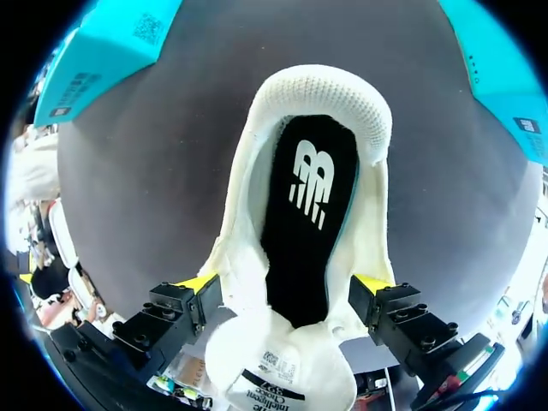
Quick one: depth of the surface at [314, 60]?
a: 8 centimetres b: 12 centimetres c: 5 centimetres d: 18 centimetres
b

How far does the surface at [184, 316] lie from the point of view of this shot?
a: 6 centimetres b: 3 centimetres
a

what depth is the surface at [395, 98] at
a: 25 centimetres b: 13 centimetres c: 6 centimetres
b

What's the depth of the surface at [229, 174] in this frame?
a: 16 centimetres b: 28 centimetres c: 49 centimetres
a

